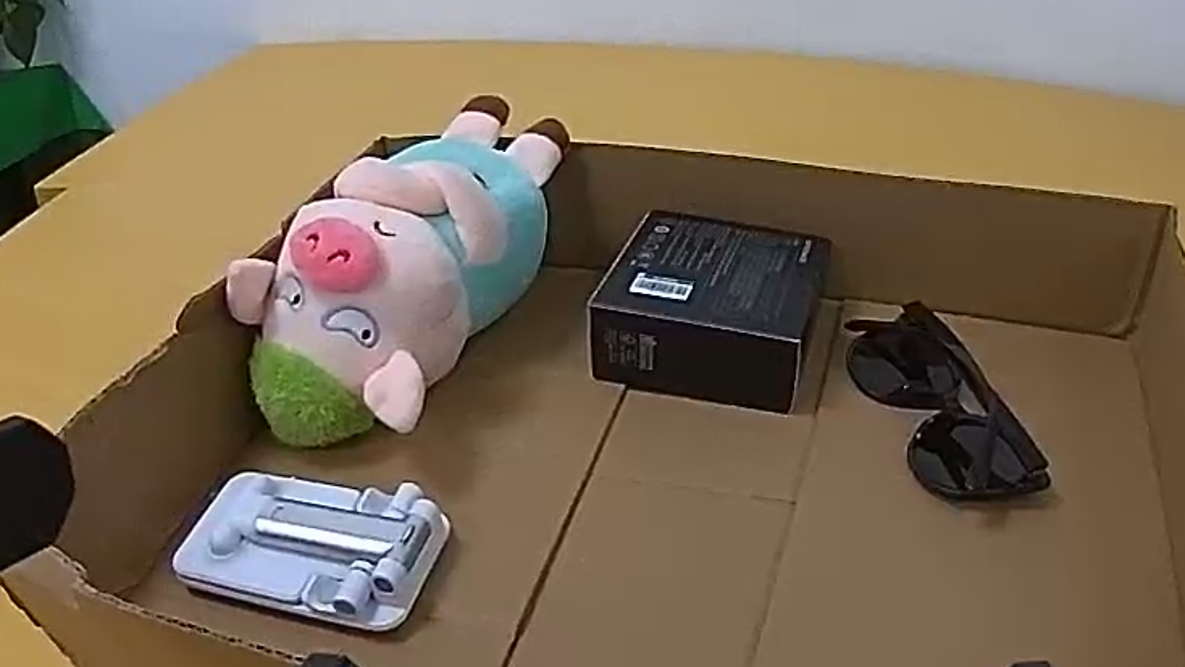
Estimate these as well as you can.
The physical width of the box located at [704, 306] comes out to 4.0 in.
